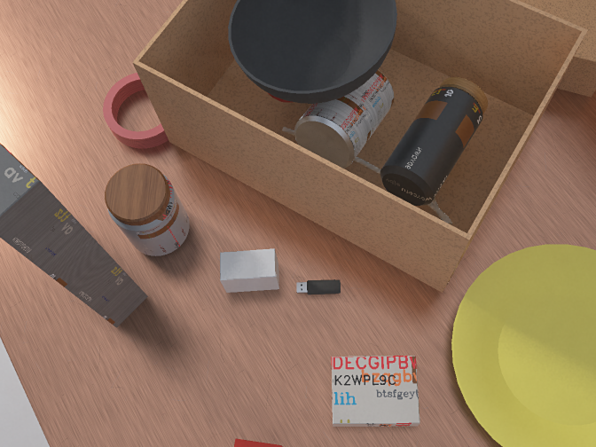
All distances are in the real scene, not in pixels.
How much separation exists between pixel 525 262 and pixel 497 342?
0.312 feet

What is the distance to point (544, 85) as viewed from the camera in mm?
791

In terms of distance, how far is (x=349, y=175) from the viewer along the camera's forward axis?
64.7cm

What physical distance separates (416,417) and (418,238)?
183 millimetres

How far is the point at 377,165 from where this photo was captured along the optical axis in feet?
2.74

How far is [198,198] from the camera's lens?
32.82 inches

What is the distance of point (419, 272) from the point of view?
0.76 m

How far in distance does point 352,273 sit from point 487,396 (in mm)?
194

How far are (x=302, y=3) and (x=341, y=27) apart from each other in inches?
2.01

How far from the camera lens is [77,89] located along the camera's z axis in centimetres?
90.1

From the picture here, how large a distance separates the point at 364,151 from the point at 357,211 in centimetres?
15.5

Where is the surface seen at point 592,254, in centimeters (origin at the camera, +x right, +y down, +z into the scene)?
(32.3, 3.4, 76.0)

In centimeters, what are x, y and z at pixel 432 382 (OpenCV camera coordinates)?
(14.3, 17.0, 73.9)

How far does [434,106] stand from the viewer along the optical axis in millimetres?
740

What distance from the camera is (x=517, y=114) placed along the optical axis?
0.85 metres

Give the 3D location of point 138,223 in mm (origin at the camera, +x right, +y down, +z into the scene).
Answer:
(-165, 0, 715)

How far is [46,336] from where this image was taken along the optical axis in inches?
30.70
